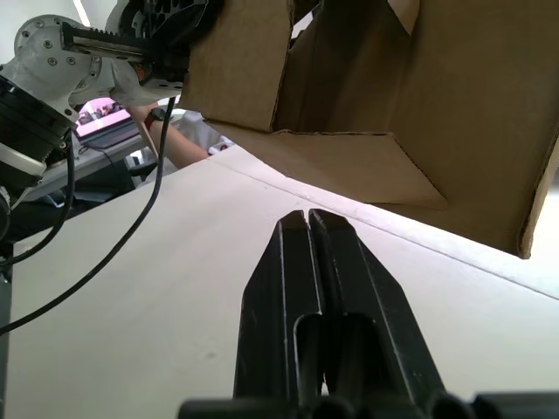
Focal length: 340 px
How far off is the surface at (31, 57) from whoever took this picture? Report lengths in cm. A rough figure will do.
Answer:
22 cm from the camera.
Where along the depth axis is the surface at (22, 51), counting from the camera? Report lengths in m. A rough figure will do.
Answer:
Depth: 0.22 m.
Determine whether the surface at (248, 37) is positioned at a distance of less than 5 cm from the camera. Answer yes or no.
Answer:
no
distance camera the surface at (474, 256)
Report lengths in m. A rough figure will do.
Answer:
About 0.31 m.
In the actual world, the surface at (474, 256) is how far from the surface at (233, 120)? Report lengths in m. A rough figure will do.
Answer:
About 0.28 m, straight-line.
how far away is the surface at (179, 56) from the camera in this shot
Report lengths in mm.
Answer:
172 mm or so.
